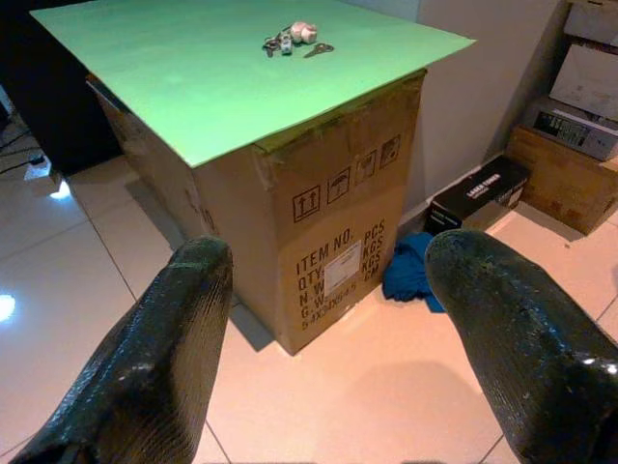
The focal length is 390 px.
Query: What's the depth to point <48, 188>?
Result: about 126.4 cm
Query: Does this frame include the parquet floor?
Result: no
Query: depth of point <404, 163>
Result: about 69.1 cm
